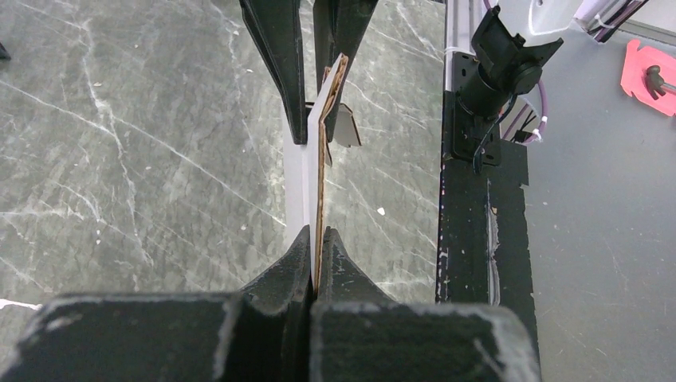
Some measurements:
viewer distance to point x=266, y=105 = 45.4 centimeters
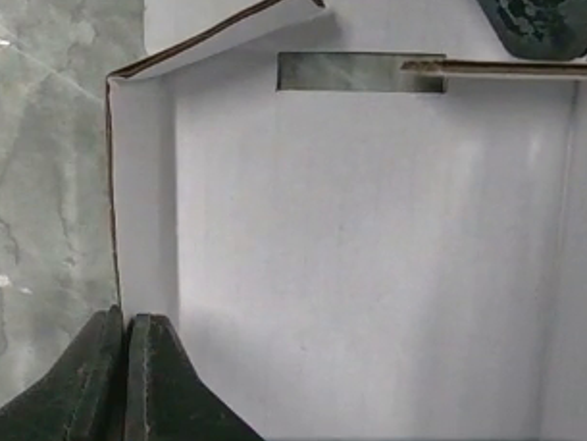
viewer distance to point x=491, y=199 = 15.9 centimeters
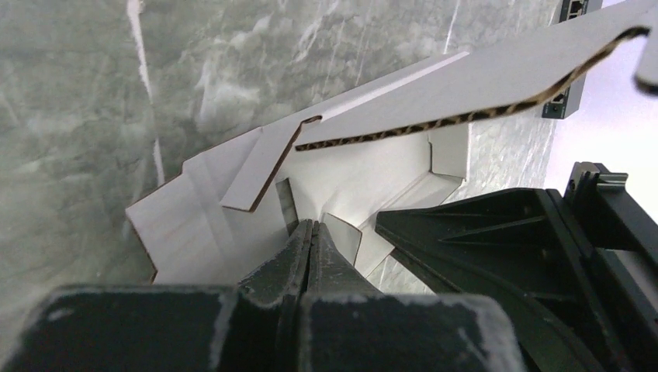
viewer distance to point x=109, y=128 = 9.1 centimeters
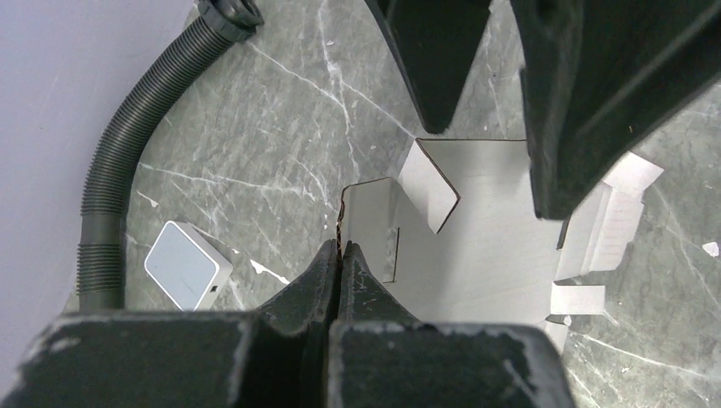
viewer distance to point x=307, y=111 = 41.0 centimeters
